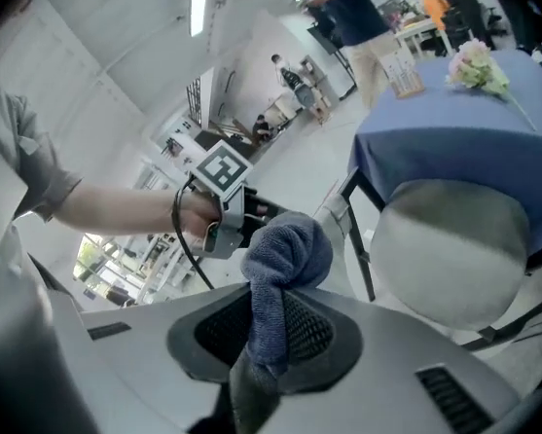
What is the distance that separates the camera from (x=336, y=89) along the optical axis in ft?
8.362

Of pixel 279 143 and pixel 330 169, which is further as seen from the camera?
pixel 279 143

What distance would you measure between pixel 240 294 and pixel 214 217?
139 mm

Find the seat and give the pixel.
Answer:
[453, 251]

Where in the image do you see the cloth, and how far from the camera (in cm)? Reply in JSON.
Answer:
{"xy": [288, 251], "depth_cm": 10.0}

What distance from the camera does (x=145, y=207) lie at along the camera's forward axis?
0.185 m

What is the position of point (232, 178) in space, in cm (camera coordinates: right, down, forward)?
(-5.2, -5.2, 19.1)

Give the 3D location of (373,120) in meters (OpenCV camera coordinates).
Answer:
(0.312, -0.293, 0.346)

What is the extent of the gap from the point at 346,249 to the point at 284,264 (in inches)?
36.83

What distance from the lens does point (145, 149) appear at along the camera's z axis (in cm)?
226.2

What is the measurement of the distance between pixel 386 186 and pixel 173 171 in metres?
3.286

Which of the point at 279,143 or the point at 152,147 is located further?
the point at 279,143

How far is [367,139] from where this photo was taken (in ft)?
1.149

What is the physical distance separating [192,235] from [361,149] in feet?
1.676

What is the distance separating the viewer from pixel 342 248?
33.1cm

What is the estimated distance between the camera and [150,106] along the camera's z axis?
2.023 m

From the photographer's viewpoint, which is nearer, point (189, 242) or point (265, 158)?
point (189, 242)

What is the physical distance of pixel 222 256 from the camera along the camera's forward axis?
0.212 m

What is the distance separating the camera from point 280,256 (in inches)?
3.88
